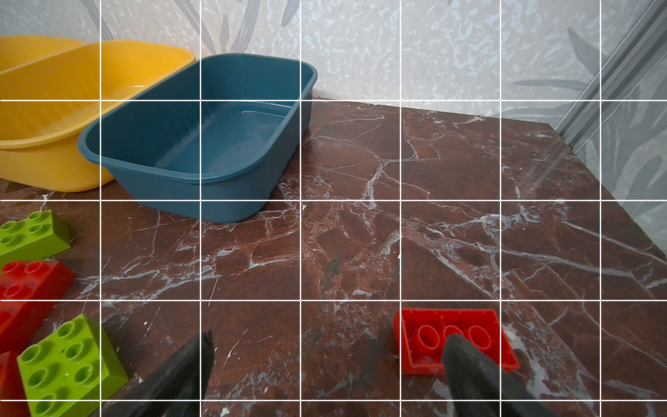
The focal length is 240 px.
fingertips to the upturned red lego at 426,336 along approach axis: 3.7 centimeters.
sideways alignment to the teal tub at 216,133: Left 14.0 centimeters.
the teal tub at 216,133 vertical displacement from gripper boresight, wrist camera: Up 3.2 centimeters.
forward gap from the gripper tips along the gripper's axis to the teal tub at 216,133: 26.2 centimeters.
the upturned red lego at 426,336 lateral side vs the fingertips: Right.
